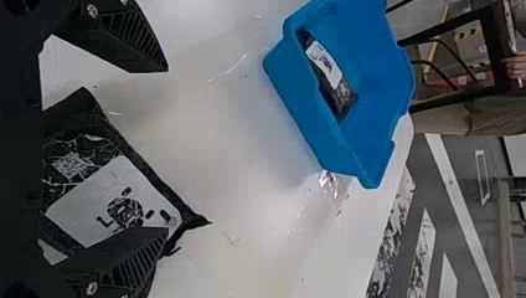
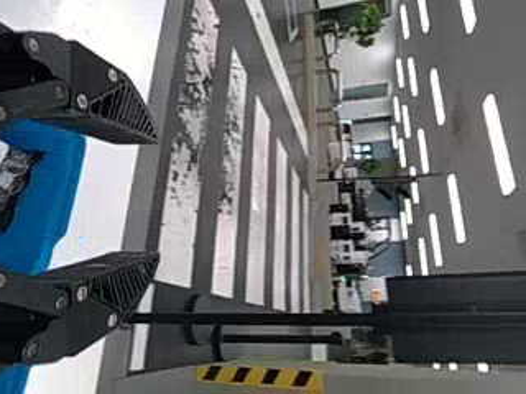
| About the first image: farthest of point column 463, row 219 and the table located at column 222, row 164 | point column 463, row 219 |
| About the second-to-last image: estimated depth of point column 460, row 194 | 4.145 metres |
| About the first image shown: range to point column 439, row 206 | 3.273 metres |
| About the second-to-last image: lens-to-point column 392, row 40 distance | 0.493 metres |
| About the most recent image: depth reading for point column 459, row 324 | 1.294 metres |
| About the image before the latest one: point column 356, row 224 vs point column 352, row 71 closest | point column 356, row 224 |
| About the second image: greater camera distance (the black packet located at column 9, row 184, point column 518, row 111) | point column 518, row 111 |
